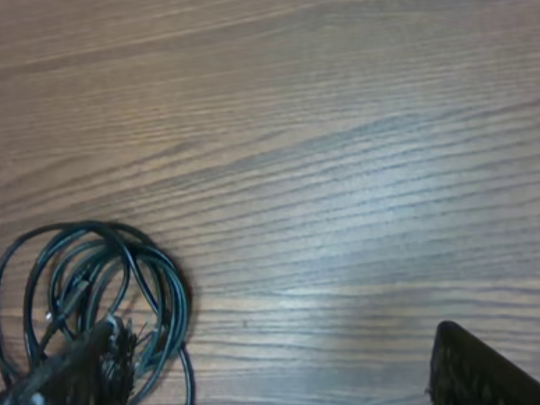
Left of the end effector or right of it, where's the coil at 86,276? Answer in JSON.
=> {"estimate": "left"}
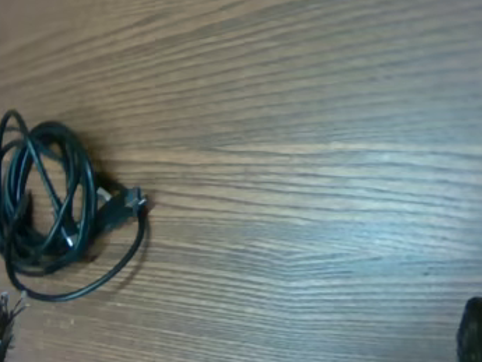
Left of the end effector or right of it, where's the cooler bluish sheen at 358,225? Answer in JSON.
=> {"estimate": "right"}
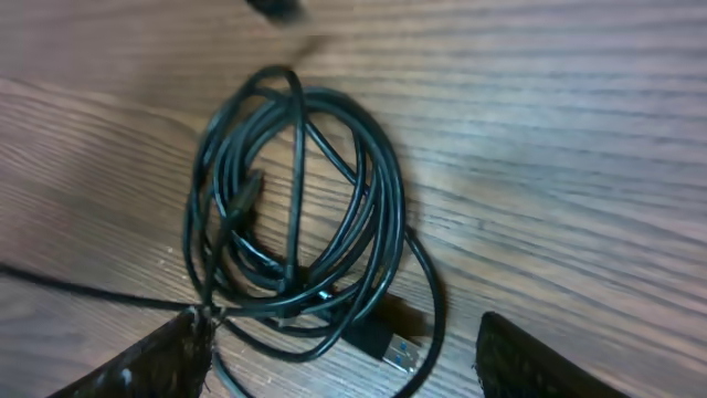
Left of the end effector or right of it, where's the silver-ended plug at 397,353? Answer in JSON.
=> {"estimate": "right"}
